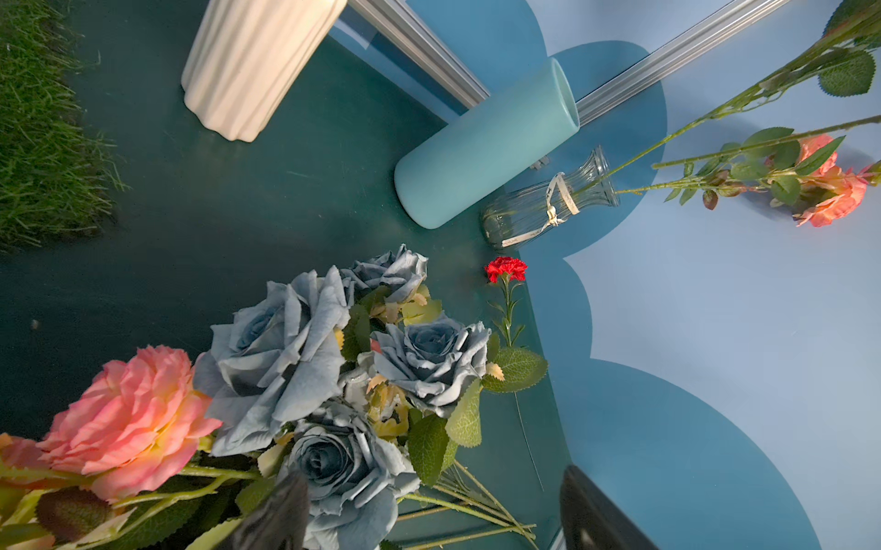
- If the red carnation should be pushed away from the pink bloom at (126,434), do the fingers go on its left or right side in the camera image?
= left
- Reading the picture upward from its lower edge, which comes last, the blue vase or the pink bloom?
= the blue vase
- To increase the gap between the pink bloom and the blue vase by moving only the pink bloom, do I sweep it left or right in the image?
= left
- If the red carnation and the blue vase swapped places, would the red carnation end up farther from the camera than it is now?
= no
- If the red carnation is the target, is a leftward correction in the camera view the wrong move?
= yes
